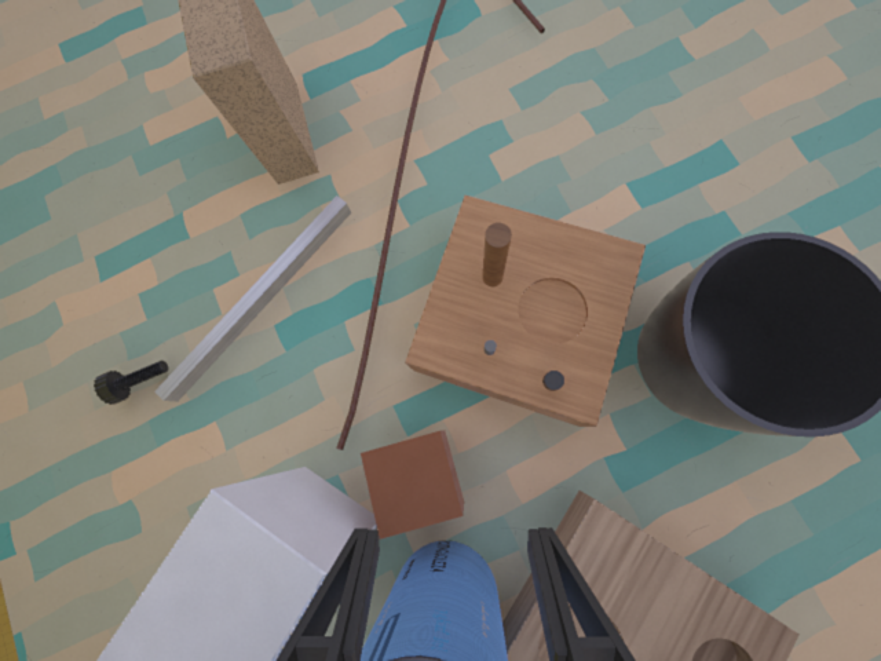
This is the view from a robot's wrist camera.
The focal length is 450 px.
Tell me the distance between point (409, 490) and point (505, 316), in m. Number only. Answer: 0.098
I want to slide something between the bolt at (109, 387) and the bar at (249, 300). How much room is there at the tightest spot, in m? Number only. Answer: 0.005
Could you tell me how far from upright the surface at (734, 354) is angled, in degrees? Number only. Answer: 90
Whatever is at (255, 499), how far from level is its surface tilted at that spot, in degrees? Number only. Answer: 90
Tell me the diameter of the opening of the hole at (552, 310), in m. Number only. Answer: 0.035
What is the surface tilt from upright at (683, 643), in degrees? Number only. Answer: 90
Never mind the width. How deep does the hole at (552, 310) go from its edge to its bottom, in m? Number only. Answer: 0.004
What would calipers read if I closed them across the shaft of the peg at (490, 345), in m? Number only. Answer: 0.006
